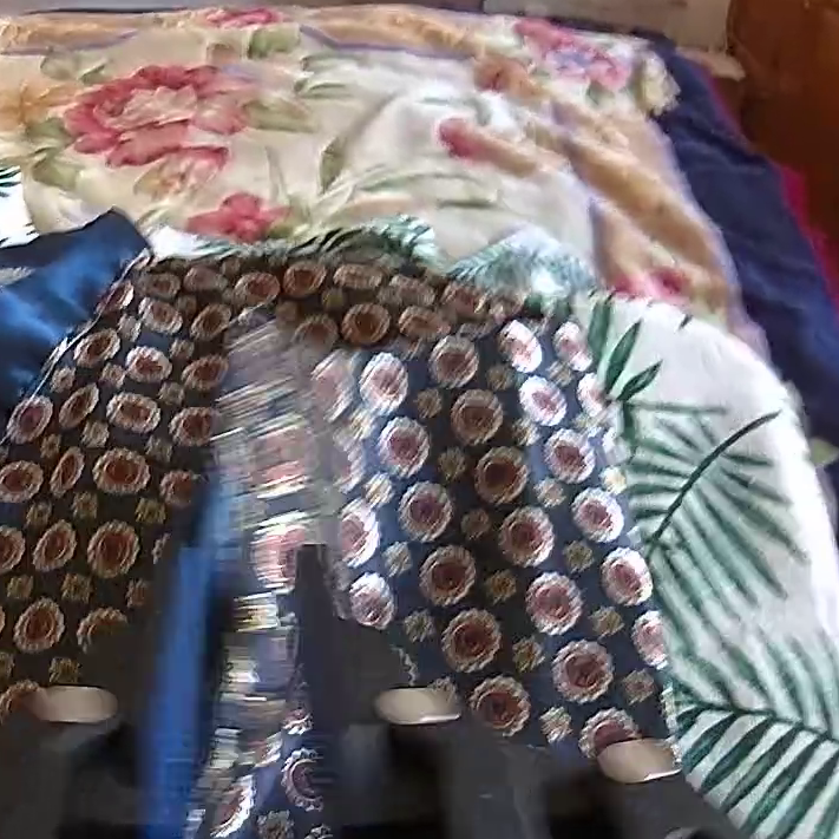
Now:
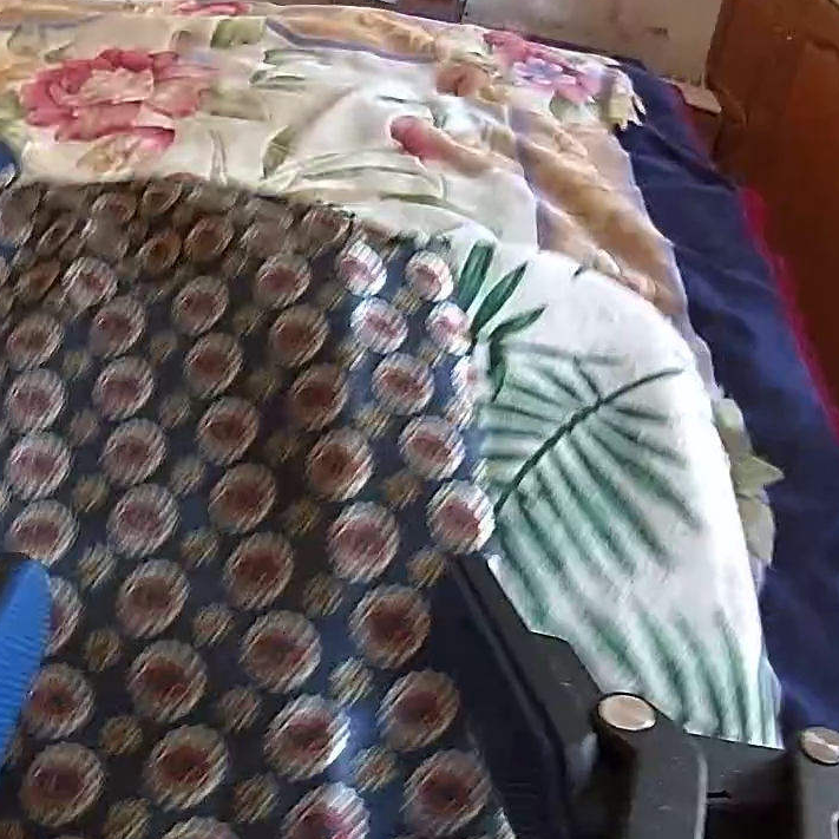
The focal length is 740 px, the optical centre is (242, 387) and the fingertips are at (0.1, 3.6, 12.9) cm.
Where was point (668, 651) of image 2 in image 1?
[786, 670]
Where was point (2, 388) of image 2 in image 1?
[203, 484]
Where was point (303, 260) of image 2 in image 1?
[468, 341]
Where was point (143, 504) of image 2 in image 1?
[367, 585]
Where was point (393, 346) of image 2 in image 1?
[556, 420]
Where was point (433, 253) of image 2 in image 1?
[570, 321]
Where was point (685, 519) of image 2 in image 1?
[792, 554]
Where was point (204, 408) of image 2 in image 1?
[403, 489]
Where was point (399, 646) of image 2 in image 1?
[589, 690]
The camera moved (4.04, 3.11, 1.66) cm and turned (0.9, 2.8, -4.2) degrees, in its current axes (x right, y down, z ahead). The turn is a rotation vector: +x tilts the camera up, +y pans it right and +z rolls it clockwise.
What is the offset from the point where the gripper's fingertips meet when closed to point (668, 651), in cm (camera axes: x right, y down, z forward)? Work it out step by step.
Match in image 1: (786, 670)
Lens distortion: too large to triangulate
Estimated depth ≈ 14.4 cm
Right of the camera ≈ 10.0 cm
Down from the camera ≈ 6.2 cm
From the fingertips = (right, down, depth) - fingertips = (10.0, 6.2, 14.4) - (0.1, 3.6, 12.9) = (9.9, 2.6, 1.5) cm
Between the fingers? no
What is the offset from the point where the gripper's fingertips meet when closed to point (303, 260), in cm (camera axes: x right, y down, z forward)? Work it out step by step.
Match in image 1: (468, 341)
Lens distortion: small
Without the rotation = (468, 341) rotated by (-0.9, -2.8, 4.2) degrees = (431, 368)
Disparity in x = 431 - 303 = 128 px
Pixels from centre = 431 - 242 = 189 px
Depth = (focal length · move right - pixels from centre · move ahead) / disparity = (740 · 4.04 - 189 · 1.66) / 128 = (2989.6 - 313.74) / 128 = 2675.86 / 128 = 20.9 cm
Right of the camera = (x - centre x) · depth / focal length = (303 - 242) · 20.9 / 740 = 1.7 cm
Down from the camera = (y - centre y) · depth / focal length = (260 - 387) · 20.9 / 740 = -3.6 cm
From the fingertips = (right, down, depth) - fingertips = (1.7, -3.6, 20.9) - (0.1, 3.6, 12.9) = (1.6, -7.2, 8.0) cm
Between the fingers? no
